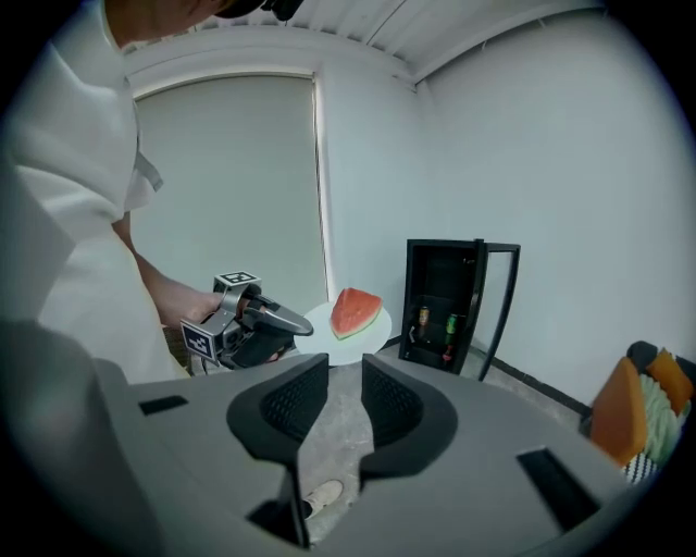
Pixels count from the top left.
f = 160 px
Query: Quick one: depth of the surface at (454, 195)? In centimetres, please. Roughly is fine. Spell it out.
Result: One hundred twenty-five centimetres.
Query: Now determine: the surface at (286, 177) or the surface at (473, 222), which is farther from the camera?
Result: The surface at (473, 222).
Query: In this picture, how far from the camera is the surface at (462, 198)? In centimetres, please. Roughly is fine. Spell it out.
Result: One hundred eighteen centimetres.
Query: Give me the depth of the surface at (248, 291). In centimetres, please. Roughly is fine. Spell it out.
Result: Twenty-four centimetres.
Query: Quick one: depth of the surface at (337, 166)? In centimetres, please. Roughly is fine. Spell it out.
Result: Ninety-nine centimetres.
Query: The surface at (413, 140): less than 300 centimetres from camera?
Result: Yes.
